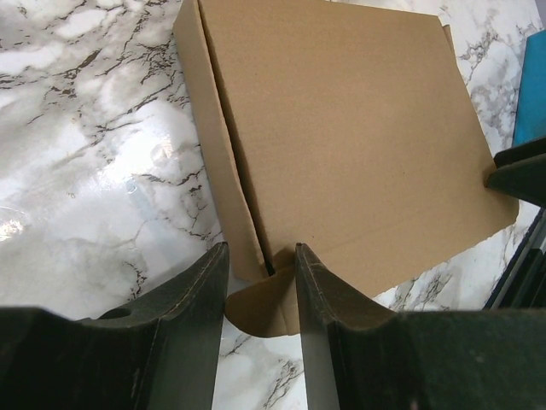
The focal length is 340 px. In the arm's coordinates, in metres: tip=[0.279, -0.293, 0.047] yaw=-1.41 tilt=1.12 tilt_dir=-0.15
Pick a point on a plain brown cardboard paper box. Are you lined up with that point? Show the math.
Plain brown cardboard paper box: pixel (344, 145)
Where the gripper would land if lowered vertically: (261, 251)
Offset right in the picture: about 0.043 m
Offset up in the picture: about 0.054 m
Picture right, in the arm's axes = (cos(yaw), sin(yaw)) = (cos(-1.41), sin(-1.41)) = (0.160, -0.987)
Picture up, in the arm's axes = (-sin(yaw), cos(yaw)) = (0.987, 0.160)
Move = offset right * picture right + offset up * picture up = 0.043 * (0.160, -0.987) + 0.054 * (0.987, 0.160) = (0.060, -0.034) m
New position = tip + move = (0.279, -0.293) + (0.060, -0.034) = (0.339, -0.327) m
Length of the move = sqrt(0.060^2 + (-0.034)^2) = 0.069 m
Lined up (within 0.02 m)? 0.069 >= 0.02, so no
